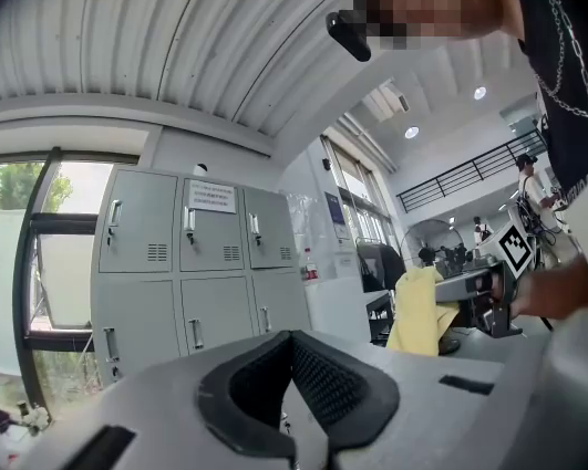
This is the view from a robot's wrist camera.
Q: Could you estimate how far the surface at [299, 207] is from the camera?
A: Approximately 1.22 meters.
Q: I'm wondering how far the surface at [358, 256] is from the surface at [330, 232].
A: Approximately 0.62 meters.
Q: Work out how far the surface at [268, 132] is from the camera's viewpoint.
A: Approximately 1.73 meters.
